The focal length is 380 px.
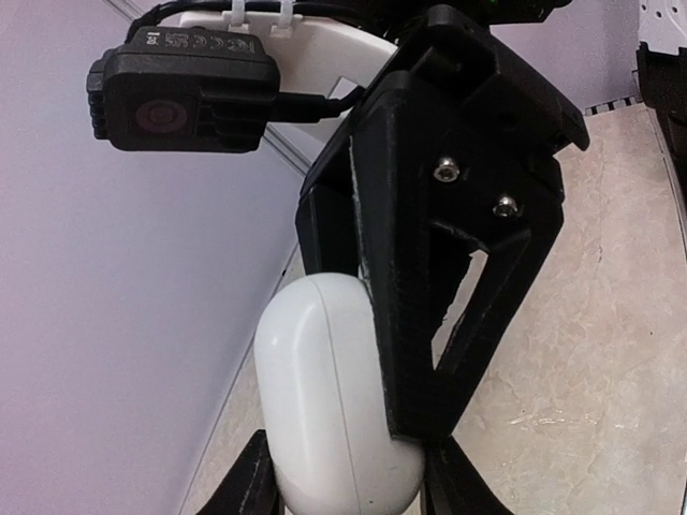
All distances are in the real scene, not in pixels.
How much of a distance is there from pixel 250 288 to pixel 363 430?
29.11 inches

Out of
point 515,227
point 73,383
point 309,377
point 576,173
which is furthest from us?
point 73,383

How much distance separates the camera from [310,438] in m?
0.07

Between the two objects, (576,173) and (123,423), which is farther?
(123,423)

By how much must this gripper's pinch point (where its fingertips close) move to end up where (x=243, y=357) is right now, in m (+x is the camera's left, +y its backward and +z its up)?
(0.210, -0.651, -0.154)

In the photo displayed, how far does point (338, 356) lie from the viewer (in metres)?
0.08

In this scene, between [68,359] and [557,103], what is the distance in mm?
716

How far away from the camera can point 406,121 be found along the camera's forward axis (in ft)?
0.28

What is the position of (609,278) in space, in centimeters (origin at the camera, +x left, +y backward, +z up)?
(-26.9, -32.1, -2.1)

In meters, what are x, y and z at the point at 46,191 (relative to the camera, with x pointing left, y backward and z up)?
(0.523, -0.516, 0.117)

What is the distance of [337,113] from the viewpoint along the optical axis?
0.12 metres

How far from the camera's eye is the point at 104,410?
0.54 metres

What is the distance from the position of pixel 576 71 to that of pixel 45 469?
110.1cm

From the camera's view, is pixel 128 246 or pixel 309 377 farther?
pixel 128 246

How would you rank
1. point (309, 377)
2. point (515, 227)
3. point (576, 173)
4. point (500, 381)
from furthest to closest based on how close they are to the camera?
point (576, 173) → point (500, 381) → point (515, 227) → point (309, 377)

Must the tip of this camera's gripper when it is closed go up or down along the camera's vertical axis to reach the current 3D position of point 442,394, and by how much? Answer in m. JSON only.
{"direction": "up", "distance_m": 0.020}

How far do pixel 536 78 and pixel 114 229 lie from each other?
0.70 m

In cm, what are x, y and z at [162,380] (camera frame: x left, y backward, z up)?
(34.0, -62.9, -22.8)

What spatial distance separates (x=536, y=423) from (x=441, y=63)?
32.7cm

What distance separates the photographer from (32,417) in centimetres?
44.8

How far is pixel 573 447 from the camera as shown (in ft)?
0.84

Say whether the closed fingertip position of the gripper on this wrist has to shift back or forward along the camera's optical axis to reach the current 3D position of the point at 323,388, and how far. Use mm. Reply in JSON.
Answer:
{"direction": "back", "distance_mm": 17}

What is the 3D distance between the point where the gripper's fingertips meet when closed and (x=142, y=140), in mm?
106

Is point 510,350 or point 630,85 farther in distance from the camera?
point 630,85

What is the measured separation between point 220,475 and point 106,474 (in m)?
0.23

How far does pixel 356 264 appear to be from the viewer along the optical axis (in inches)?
4.60

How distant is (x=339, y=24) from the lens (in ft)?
0.34
